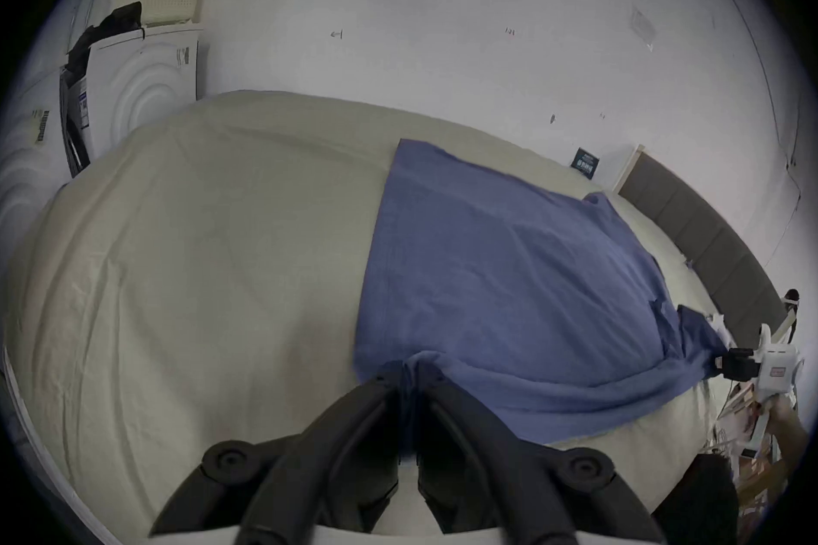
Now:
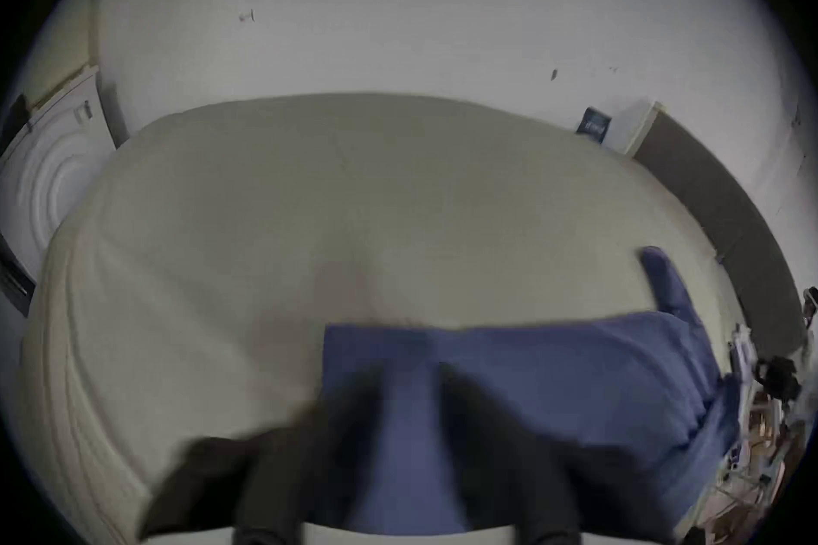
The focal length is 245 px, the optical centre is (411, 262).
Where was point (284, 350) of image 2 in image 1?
[384, 171]
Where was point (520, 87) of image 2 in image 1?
[523, 129]
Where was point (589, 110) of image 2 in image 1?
[580, 150]
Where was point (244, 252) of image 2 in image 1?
[357, 146]
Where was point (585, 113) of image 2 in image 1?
[577, 152]
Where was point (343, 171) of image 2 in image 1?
[406, 138]
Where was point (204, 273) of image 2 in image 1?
[332, 146]
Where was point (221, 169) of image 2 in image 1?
[327, 121]
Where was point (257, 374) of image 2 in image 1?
[368, 173]
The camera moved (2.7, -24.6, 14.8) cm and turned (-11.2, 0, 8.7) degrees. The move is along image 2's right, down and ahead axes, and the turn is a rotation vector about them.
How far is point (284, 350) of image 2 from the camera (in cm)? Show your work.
Match in image 1: (384, 171)
Lens distortion: too large to triangulate
Estimated depth ≈ 15.1 cm
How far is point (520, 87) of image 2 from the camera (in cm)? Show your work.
Match in image 1: (523, 129)
Lens distortion: too large to triangulate
Estimated depth ≈ 62.9 cm
